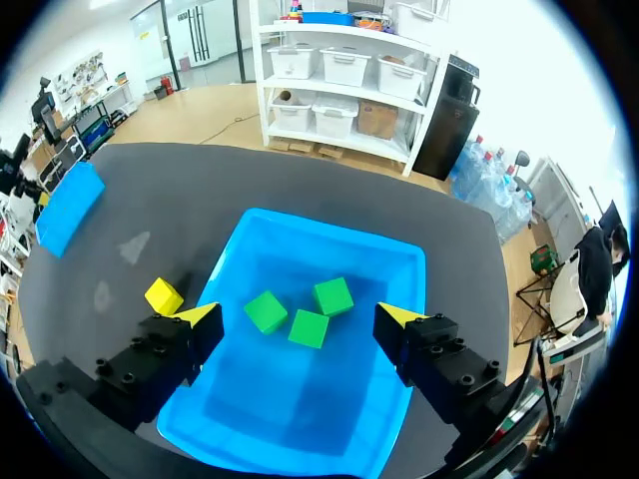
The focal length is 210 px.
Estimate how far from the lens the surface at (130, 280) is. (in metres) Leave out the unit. 0.216
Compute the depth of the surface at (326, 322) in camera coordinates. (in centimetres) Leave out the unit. 16.8
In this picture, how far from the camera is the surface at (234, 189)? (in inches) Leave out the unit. 12.0
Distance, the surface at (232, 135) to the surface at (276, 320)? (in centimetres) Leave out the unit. 187.6
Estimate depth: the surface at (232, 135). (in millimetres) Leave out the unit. 1657
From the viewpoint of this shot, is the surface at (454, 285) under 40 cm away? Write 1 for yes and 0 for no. 1
